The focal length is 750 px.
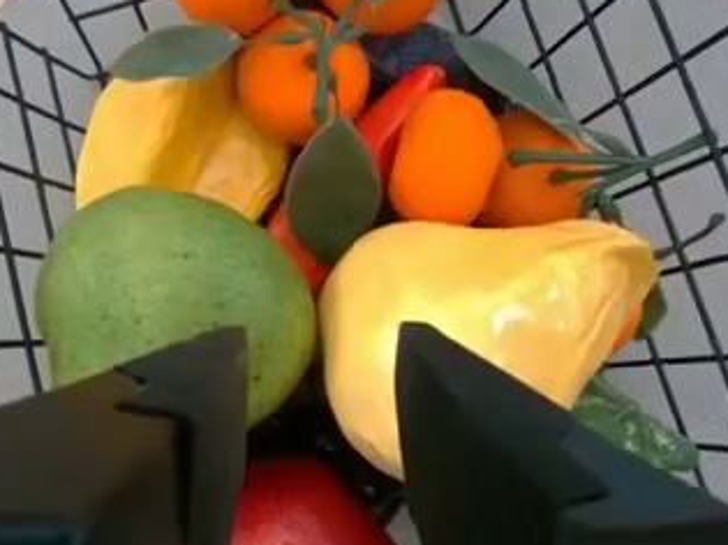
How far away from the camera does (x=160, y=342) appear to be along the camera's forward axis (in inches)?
7.04

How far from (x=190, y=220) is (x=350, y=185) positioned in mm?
55

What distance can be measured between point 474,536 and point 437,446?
1.1 cm

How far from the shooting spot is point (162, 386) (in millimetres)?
79

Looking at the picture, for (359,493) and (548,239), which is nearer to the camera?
(548,239)

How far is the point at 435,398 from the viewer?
0.289 feet

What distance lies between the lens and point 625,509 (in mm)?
63

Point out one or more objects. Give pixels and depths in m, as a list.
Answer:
- green pear (176,294): 0.180 m

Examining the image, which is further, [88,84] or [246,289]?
[88,84]

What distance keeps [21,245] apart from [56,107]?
0.062 metres

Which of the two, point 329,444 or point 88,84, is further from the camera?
point 88,84

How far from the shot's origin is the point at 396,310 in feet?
0.635

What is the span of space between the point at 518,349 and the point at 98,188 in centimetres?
15.1

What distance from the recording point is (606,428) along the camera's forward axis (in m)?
0.251

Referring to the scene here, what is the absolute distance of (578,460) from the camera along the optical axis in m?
0.070

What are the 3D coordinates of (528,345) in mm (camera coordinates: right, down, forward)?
(40, 18, 196)

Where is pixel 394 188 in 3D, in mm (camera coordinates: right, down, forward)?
(8, -26, 230)

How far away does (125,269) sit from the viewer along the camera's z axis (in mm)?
179
